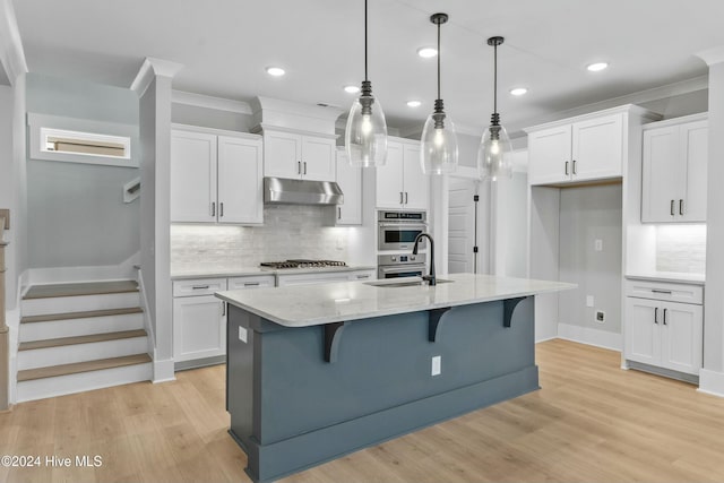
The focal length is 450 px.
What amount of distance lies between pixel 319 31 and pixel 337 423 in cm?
262

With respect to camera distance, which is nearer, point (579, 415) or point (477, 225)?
point (579, 415)

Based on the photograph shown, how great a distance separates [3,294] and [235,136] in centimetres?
234

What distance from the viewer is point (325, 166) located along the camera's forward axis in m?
5.11

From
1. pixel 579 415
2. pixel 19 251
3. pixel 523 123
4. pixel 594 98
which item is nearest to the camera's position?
pixel 579 415

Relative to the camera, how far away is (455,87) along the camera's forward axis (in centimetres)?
440

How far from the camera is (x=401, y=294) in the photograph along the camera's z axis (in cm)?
278

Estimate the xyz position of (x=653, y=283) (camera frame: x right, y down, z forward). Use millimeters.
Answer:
(2606, 374, 4027)

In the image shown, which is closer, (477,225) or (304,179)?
(304,179)

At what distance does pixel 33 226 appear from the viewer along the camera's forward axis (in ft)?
16.3

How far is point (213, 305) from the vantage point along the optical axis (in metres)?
4.20

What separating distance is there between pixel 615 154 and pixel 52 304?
5416 millimetres

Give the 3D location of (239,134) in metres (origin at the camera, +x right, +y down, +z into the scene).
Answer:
(-1.24, -1.09, 4.55)

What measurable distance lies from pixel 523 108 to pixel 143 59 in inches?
154

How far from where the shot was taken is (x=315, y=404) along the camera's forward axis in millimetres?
2547

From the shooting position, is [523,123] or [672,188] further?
[523,123]

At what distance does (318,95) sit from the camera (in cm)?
463

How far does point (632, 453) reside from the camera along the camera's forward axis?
8.55 feet

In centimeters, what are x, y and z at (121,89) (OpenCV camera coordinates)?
(-290, -183, 543)

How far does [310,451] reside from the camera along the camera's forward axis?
98.0 inches

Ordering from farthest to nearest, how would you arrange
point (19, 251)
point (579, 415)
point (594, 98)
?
point (594, 98) > point (19, 251) > point (579, 415)

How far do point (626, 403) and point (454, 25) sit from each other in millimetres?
3036

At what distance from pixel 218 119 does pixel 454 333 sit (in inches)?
131
